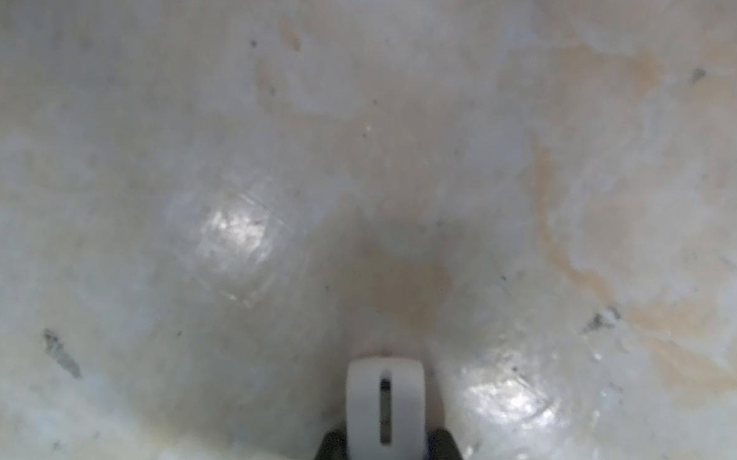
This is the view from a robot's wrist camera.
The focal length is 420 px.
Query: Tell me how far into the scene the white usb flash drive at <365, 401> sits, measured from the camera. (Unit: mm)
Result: 83 mm.
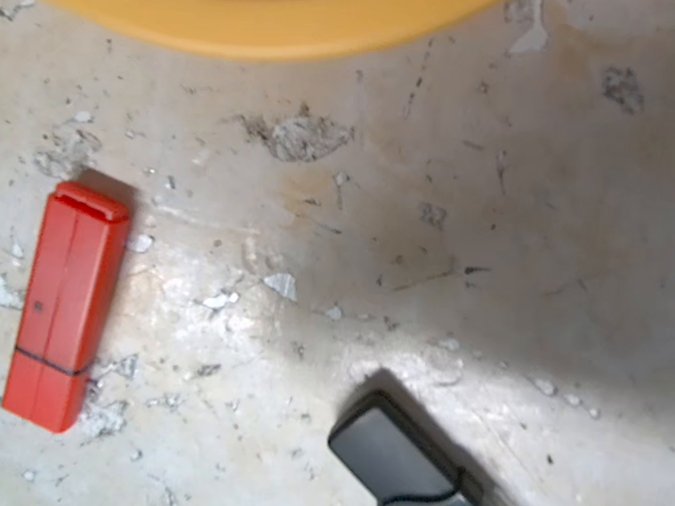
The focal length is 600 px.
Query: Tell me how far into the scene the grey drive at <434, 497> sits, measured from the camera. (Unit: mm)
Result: 134 mm.
